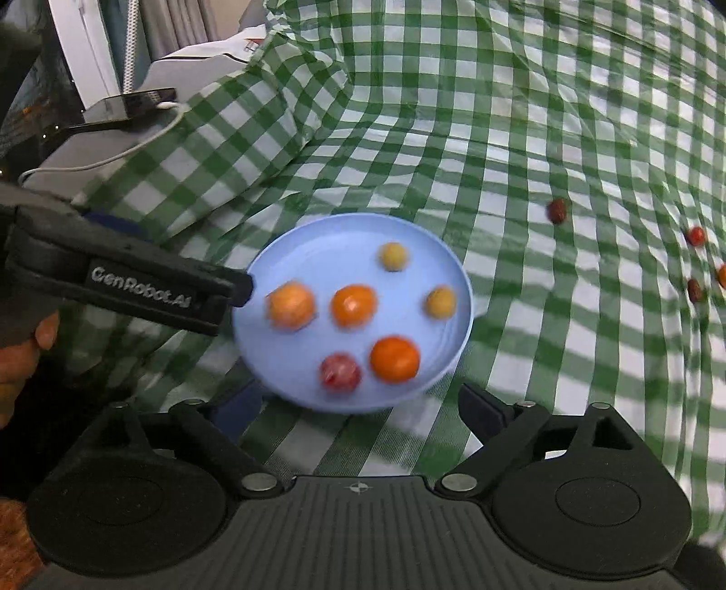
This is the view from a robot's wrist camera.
<question>Tell me if the blue plate seen at (317, 240) is beyond 140 mm from the camera.
(A) No (B) Yes</question>
<answer>B</answer>
<question>For this image, determine the depth of the spot at pixel (448, 120).
(A) 111 mm (B) 232 mm (C) 483 mm (D) 53 mm</question>
<answer>C</answer>
<question>Can you tell if the spot at pixel (123, 174) is more than 160 mm away from the camera?
(A) Yes (B) No</question>
<answer>A</answer>
<question>How far from the camera would you say the spot at pixel (131, 85) is?
(A) 240 mm (B) 114 mm (C) 503 mm</question>
<answer>C</answer>
<question>Depth order question: does the spot at pixel (403, 43) come after the spot at pixel (508, 456) going away from the camera?
(A) No (B) Yes</question>
<answer>B</answer>
